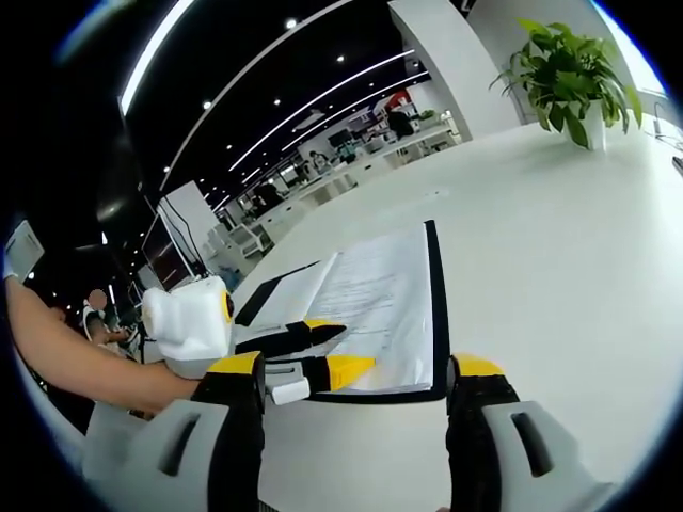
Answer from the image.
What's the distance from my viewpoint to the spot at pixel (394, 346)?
19.6 cm

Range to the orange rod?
I can't see the orange rod here.

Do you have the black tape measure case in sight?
Nope

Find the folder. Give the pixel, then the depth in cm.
(435, 309), 22.0 cm

